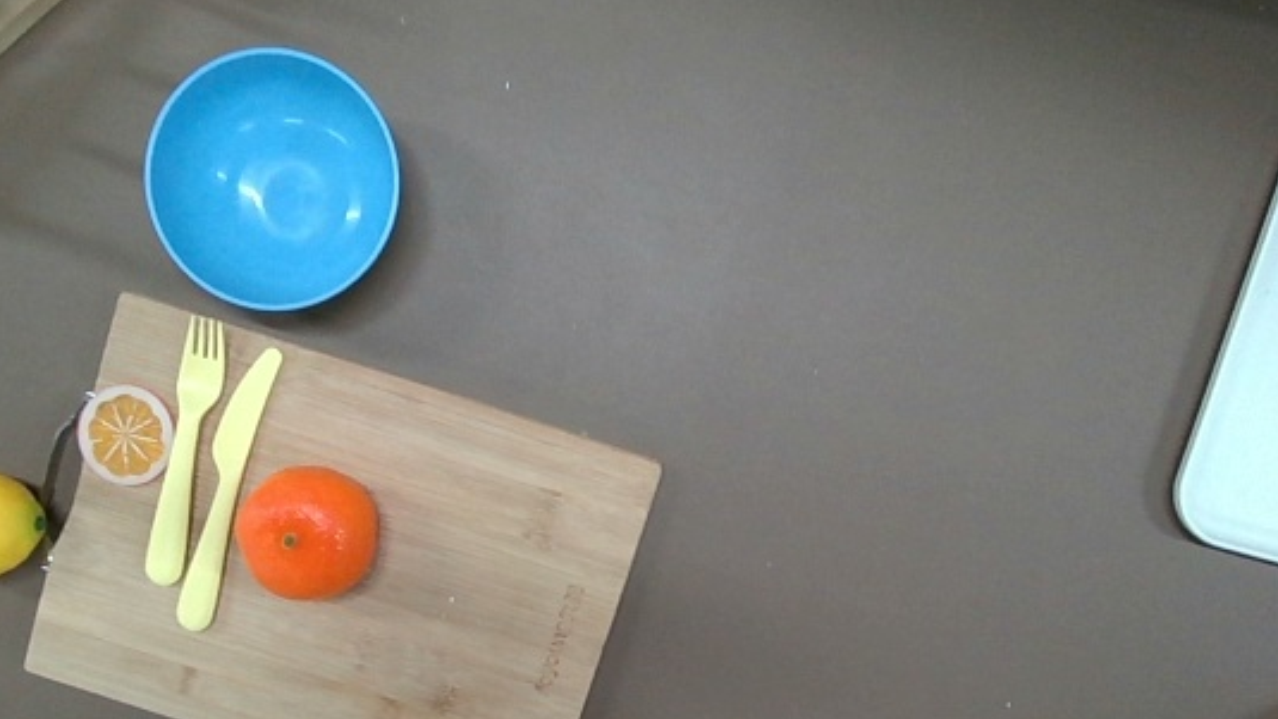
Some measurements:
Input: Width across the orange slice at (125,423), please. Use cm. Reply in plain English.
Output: The true width of the orange slice at (125,423) is 5.7 centimetres.
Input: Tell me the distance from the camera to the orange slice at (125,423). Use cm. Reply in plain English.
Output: The estimated depth of the orange slice at (125,423) from the camera is 54.2 centimetres.
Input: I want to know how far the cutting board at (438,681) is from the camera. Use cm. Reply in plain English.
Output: Relative to the camera, the cutting board at (438,681) sits at a depth of 56.1 centimetres.
